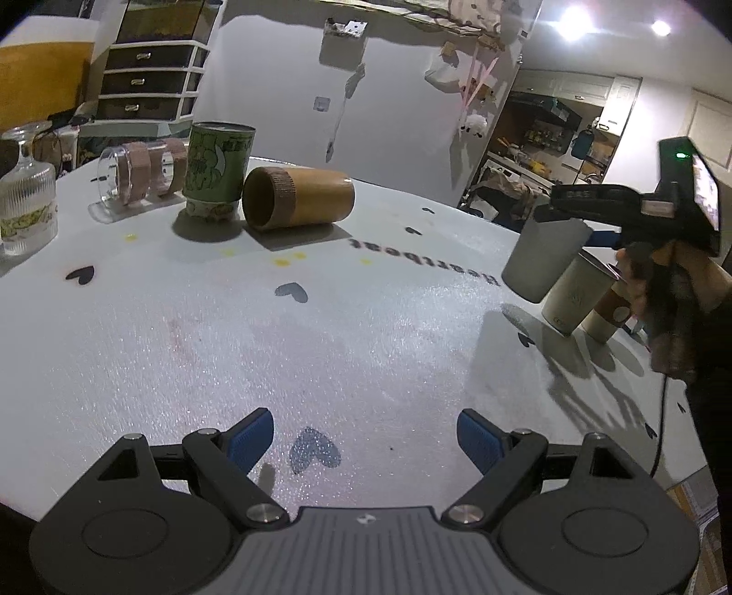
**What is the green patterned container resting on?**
the white table

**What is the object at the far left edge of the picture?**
a clear glass jar or bottle

**is the white table located at (366, 330) further away than 10 centimetres from cam**
yep

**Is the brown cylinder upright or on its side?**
on its side

